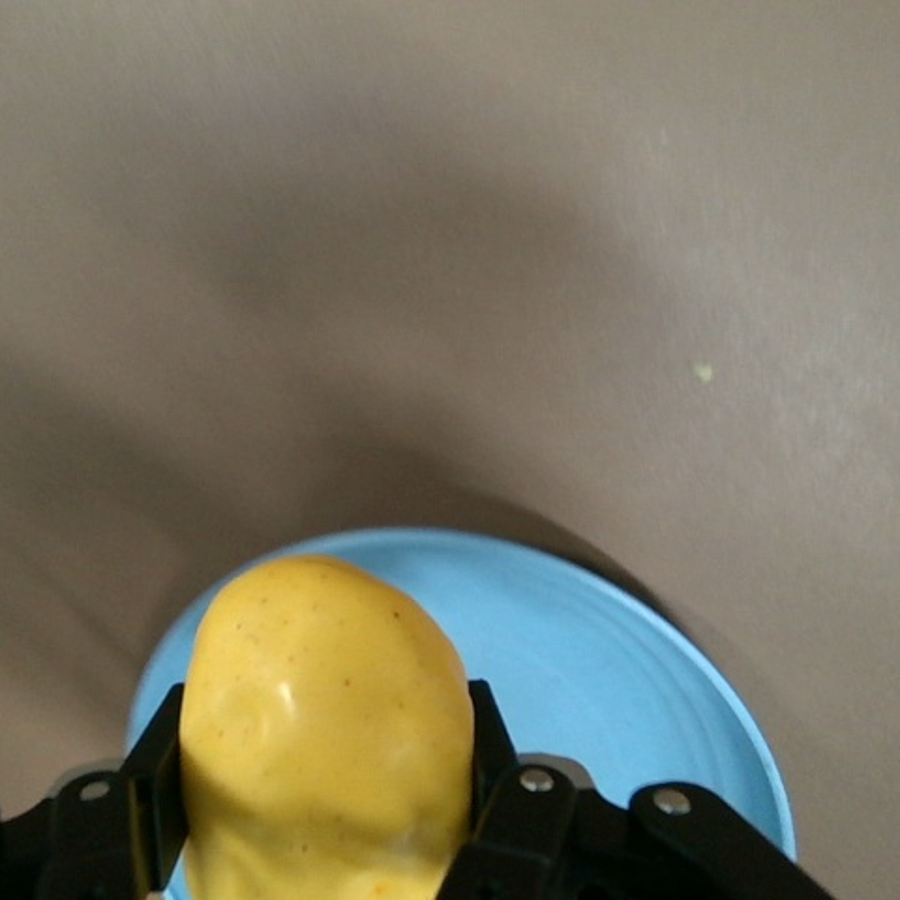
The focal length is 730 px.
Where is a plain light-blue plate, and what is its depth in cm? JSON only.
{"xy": [627, 679], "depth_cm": 21.1}
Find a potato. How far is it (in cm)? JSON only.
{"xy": [319, 724], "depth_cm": 12.5}
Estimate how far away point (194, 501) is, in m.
0.237
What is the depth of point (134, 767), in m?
0.123
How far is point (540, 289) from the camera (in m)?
0.198
